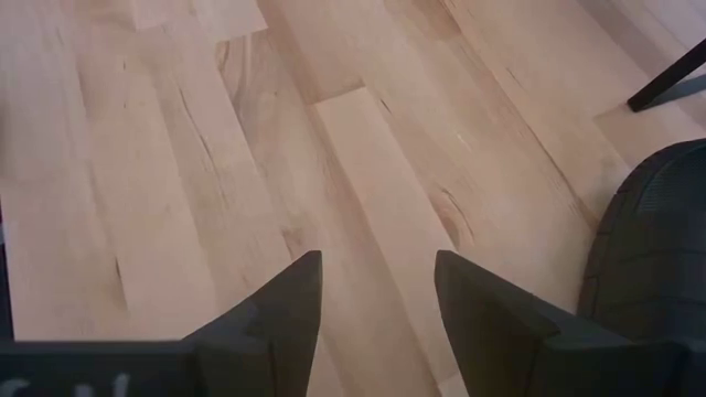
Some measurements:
Give me the range from the camera to the point at (28, 243). Report lengths in inches.
=> 8 inches, roughly.
What's the depth to the point at (447, 235) (inches)?
=> The depth is 9 inches.
From where this photo was taken, how far away is the point at (260, 269) (inches)?
=> The camera is 8 inches from the point at (260, 269).
If you measured straight from the point at (163, 314) to the point at (28, 243) with a ruler, what would you get (inches)?
=> 4 inches
From where this photo was taken, how far away is the point at (163, 314) (inches)?
=> Its depth is about 8 inches.
Which lies at a shorter distance from the camera: the point at (265, 317) or the point at (364, 255)?
=> It's the point at (265, 317).
Measure the point at (447, 235) to the point at (564, 323), straight line. Report lengths in inches.
=> Best guess: 6 inches.
